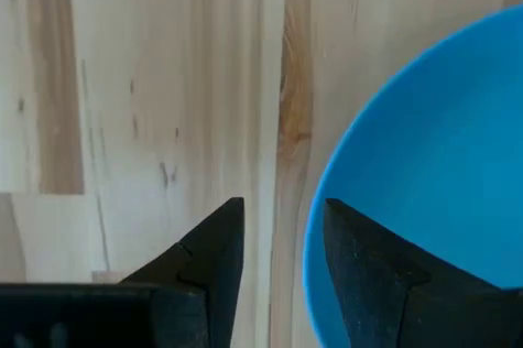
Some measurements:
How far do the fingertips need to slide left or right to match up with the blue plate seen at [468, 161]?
Right by 9.0 cm.
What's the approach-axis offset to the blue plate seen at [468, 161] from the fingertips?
6.0 cm.
